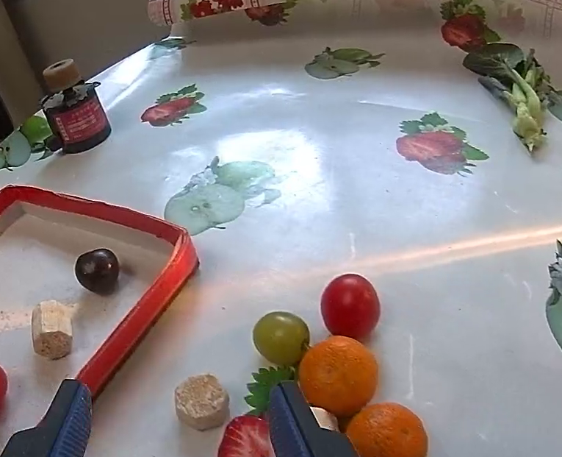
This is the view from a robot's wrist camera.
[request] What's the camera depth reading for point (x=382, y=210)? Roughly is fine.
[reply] Roughly 298 mm.
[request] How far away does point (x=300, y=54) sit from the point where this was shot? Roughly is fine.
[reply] Roughly 523 mm.
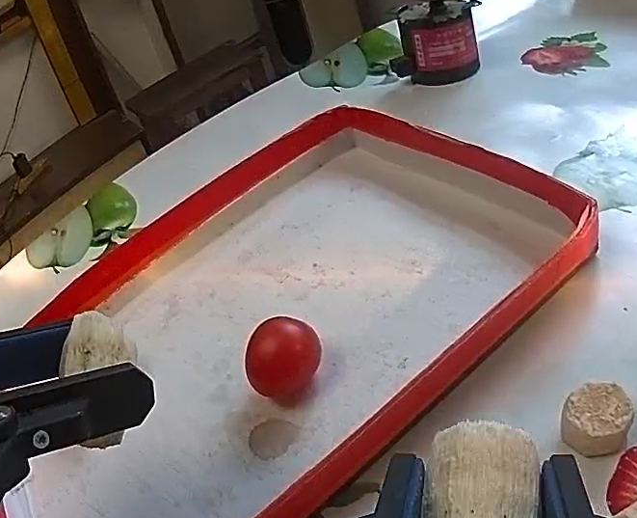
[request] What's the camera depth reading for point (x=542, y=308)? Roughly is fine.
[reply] Roughly 245 mm.
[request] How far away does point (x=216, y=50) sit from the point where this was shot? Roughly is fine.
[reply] Roughly 1779 mm.
